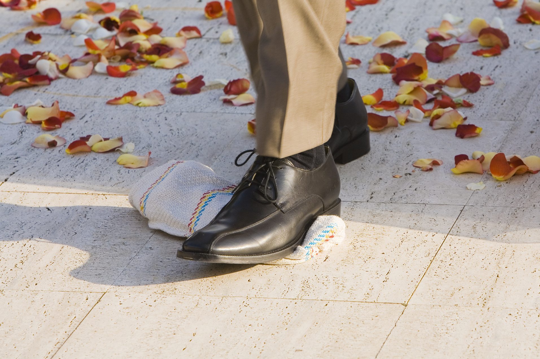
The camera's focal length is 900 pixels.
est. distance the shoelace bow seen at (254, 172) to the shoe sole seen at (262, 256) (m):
0.14
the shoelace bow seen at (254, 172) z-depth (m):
1.44
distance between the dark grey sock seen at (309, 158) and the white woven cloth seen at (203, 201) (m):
0.20
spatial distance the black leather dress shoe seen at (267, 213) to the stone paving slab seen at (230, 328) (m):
0.21
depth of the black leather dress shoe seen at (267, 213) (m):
1.41
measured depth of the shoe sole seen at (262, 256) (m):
1.38
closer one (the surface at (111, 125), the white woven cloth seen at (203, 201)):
white woven cloth seen at (203, 201)
